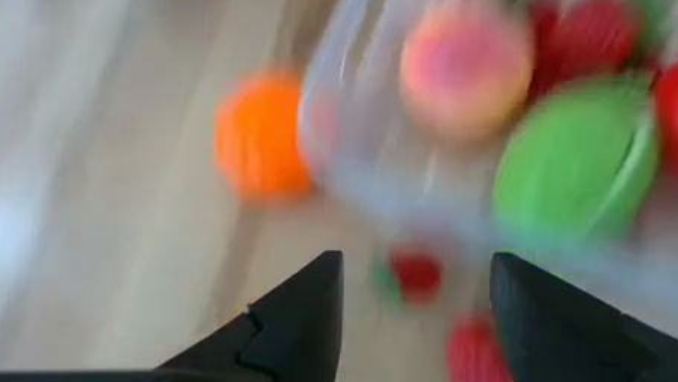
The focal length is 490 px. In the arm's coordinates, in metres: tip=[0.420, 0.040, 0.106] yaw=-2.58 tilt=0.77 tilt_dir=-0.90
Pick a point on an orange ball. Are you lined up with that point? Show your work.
Orange ball: pixel (262, 135)
Where the gripper would land if lowered straight down: (424, 331)
Offset right in the image ≈ -0.062 m
Offset up in the image ≈ 0.072 m
Image right, in the arm's axes = (cos(yaw), sin(yaw)) = (cos(-2.58), sin(-2.58)) = (-0.846, -0.533)
Image up, in the arm's axes = (-sin(yaw), cos(yaw)) = (0.533, -0.846)
Move = offset right × image right + offset up × image up = -0.062 × (-0.846, -0.533) + 0.072 × (0.533, -0.846) = (0.091, -0.028) m
New position = tip + move = (0.420, 0.040) + (0.091, -0.028) = (0.511, 0.012) m
Length of the move = √(0.091² + (-0.028)²) = 0.095 m
Lined up (within 0.02 m)? 0.095 ≥ 0.02, so no
